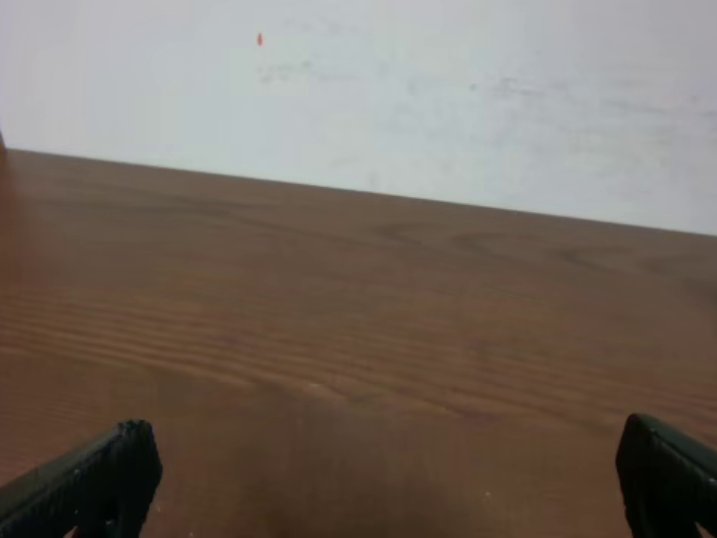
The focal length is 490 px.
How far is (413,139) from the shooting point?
58.4 cm

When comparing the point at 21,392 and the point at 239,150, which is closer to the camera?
the point at 21,392

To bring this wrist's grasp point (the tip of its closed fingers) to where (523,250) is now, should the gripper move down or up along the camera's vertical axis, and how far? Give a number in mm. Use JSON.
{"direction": "up", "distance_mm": 54}

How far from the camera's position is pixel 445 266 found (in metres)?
0.483

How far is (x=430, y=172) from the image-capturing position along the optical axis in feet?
1.969

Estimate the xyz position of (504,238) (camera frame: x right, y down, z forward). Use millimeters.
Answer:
(165, -34, 541)

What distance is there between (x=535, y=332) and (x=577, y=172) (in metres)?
0.265

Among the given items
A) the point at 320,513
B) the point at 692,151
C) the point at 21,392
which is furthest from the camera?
the point at 692,151

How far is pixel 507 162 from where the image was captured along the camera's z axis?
1.897ft

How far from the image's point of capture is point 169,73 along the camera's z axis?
59.8 centimetres

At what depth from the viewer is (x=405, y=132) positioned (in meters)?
0.581

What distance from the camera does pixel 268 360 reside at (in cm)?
35.5

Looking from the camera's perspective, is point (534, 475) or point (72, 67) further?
point (72, 67)

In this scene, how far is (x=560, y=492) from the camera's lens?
276 millimetres

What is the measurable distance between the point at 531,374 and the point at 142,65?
0.565 meters

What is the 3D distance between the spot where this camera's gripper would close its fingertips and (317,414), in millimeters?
230

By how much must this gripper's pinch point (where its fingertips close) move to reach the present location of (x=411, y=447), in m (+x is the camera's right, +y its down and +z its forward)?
(0.030, 0.076, 0.202)

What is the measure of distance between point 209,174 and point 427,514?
1.698 feet

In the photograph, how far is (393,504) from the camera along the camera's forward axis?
10.43 inches

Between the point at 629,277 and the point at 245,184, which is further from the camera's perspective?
the point at 245,184

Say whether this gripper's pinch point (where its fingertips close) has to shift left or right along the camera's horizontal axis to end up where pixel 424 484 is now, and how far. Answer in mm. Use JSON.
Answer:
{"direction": "right", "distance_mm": 36}

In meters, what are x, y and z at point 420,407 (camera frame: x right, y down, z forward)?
(0.042, 0.093, 0.326)

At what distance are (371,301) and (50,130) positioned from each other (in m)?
0.531

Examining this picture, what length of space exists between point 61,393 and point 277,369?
13.7cm

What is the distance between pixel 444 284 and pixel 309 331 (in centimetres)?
14.1

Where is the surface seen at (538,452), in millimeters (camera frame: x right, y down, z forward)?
(113, 115, 299)

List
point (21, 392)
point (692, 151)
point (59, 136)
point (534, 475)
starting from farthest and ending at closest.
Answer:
point (59, 136), point (692, 151), point (21, 392), point (534, 475)
